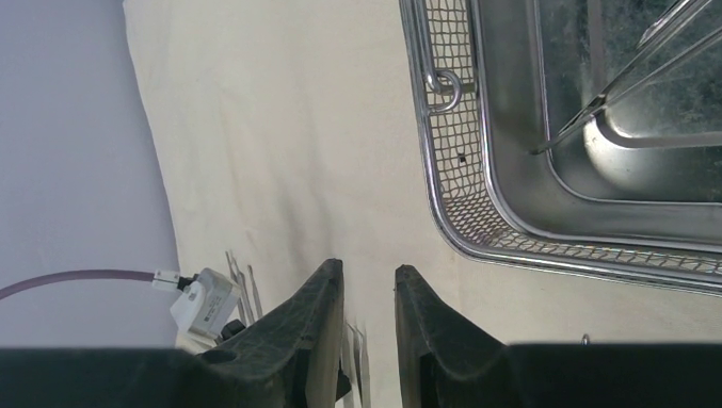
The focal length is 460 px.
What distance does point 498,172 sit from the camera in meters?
0.209

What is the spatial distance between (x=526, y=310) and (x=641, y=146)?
112 mm

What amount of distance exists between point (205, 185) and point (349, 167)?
0.963ft

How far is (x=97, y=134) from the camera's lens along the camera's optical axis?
0.703 m

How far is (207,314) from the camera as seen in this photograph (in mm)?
333

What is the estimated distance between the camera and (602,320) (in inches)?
8.94

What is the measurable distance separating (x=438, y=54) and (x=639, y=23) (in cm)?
8.1

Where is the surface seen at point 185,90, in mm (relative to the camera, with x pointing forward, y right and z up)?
(561, -210, 136)

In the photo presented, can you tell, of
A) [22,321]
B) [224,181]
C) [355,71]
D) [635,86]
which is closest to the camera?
[635,86]

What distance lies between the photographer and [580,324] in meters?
0.237

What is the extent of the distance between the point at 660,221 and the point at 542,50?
94 millimetres

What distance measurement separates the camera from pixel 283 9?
1.221ft

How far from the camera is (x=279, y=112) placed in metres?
0.412

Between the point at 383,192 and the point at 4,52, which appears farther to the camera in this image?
the point at 4,52

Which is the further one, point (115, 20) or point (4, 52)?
point (115, 20)

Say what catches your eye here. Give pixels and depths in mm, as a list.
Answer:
- steel tray (483,213): 202 mm

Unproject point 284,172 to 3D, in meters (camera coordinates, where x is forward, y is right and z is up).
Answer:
(0.430, -0.070, 0.029)

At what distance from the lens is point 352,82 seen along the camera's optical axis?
330 millimetres
